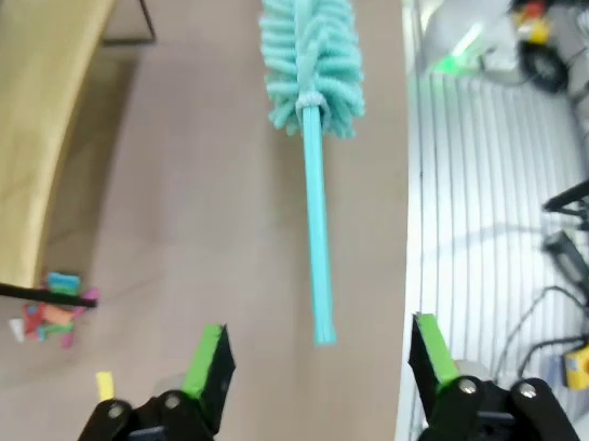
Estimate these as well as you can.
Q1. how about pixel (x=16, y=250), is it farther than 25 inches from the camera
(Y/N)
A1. N.

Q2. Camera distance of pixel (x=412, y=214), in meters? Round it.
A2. 0.67 meters.

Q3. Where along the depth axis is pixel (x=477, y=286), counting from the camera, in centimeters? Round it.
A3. 64 centimeters.

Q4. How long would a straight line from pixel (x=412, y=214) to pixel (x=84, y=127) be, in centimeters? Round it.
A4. 55 centimeters.

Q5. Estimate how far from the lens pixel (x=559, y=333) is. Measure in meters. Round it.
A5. 0.62 meters.

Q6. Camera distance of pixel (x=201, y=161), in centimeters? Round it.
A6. 51 centimeters.

